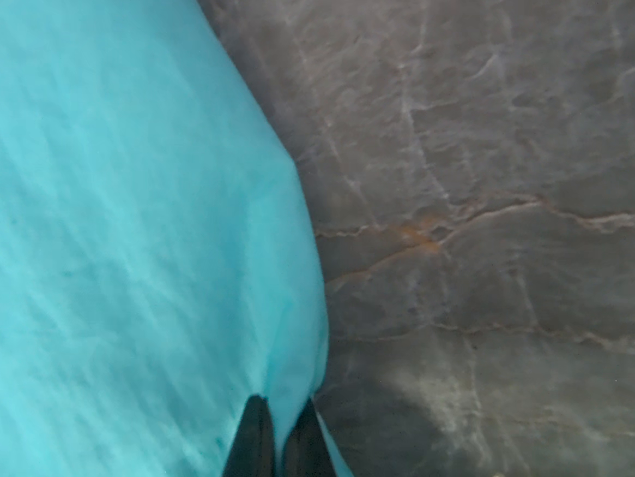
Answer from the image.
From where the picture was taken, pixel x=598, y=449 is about 0.10 meters away.
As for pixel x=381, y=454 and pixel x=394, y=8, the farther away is pixel x=381, y=454.
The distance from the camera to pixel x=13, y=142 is 0.08 meters.
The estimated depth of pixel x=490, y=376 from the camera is 0.10 meters.
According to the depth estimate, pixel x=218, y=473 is 0.11 meters from the camera.
